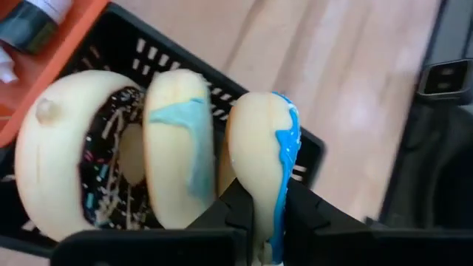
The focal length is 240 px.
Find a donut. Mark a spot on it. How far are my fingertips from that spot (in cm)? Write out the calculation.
Where the fingertips would meet: at (260, 177), depth ~ 11.0 cm
Donut: at (178, 139), depth ~ 9.6 cm
Ahead = object depth - fingertip depth = 9.6 - 11.0 = -1.4 cm
Right of the fingertips ~ -3.4 cm
Down from the fingertips ~ -1.8 cm
Straight-line distance = sqrt(ahead**2 + right**2 + down**2) = sqrt((-1.4)**2 + (-3.4)**2 + (-1.8)**2) = 4.1 cm
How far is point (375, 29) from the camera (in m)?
0.27
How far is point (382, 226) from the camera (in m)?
0.27
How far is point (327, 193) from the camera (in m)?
0.24
